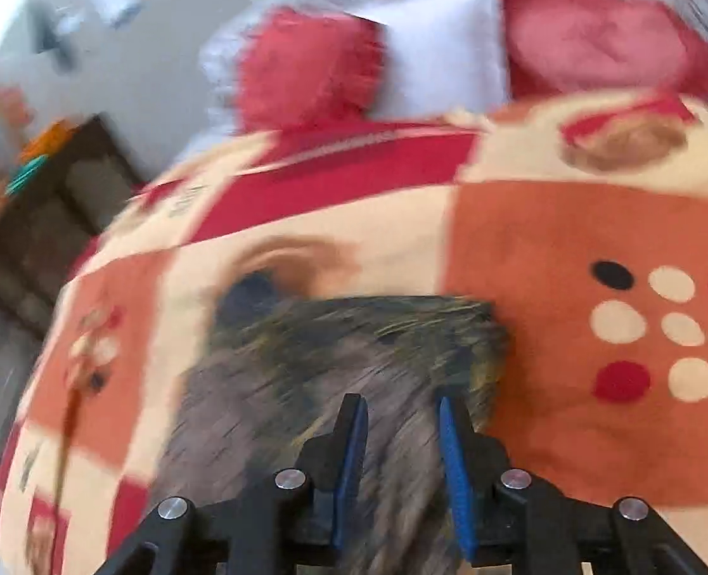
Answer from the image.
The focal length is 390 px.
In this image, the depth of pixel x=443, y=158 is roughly 33.0 centimeters.
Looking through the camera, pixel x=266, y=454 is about 23.4 centimeters away.
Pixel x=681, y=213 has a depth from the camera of 22.2 centimeters.
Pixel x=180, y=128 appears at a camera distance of 150.5 centimeters.
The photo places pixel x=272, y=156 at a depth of 48.2 centimeters.
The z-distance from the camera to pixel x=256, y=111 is 74.5 centimeters.
